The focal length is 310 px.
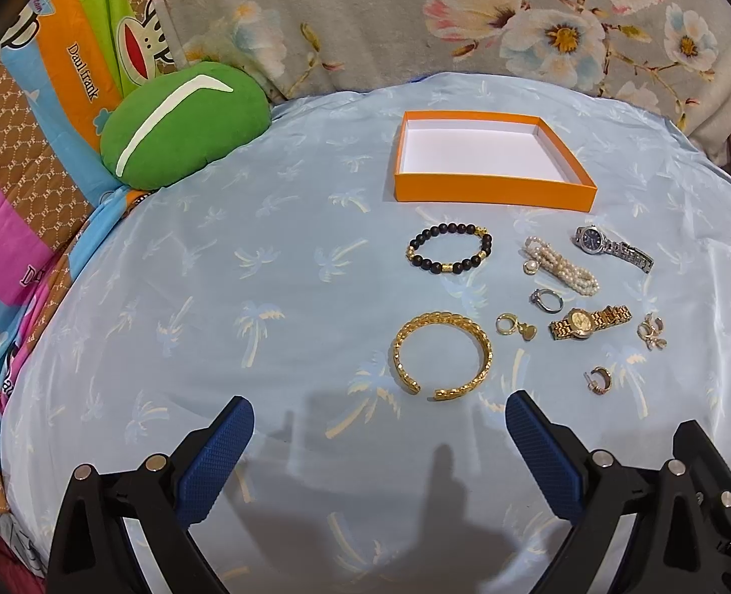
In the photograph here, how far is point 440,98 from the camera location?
1.492 ft

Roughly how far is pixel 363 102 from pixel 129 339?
0.51 metres

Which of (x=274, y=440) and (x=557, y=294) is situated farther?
(x=557, y=294)

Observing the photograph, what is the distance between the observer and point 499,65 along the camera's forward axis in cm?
43.2

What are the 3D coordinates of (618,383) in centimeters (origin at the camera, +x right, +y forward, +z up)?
(16.3, 14.3, -5.5)

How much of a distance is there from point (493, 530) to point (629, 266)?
9.64 inches

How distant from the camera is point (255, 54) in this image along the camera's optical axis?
45.4 cm

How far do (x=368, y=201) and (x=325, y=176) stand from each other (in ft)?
0.29

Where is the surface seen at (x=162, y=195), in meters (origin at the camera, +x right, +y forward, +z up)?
(-0.352, 0.430, 0.176)

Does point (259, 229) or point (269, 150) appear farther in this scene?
point (269, 150)

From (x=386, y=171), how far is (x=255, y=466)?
323 millimetres

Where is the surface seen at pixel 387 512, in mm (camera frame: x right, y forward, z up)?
(10, 128, -109)

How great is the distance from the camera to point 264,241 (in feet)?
0.94

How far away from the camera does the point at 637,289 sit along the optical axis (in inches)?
7.25

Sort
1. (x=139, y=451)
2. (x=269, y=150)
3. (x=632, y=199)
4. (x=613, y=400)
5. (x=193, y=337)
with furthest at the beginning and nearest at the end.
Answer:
(x=269, y=150), (x=632, y=199), (x=193, y=337), (x=139, y=451), (x=613, y=400)

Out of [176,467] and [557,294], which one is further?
[557,294]

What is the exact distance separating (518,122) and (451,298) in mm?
351

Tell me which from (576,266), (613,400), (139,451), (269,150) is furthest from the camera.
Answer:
(269,150)

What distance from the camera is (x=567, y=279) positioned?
197 millimetres

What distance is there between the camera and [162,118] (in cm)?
41.0

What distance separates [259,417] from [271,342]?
55mm

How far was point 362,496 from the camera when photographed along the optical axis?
0.447 ft

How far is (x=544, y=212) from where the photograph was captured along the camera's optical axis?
0.26 metres
